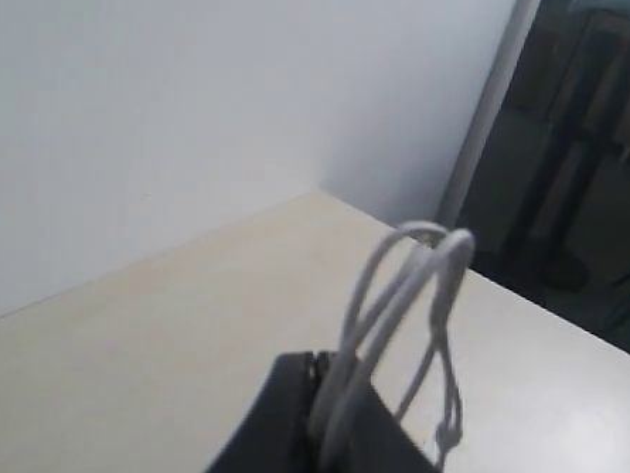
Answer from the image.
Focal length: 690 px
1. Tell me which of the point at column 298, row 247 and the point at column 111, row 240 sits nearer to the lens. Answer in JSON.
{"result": "point at column 111, row 240"}
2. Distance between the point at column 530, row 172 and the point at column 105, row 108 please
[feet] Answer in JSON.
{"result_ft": 9.9}
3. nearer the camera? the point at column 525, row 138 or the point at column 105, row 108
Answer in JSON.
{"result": "point at column 105, row 108"}
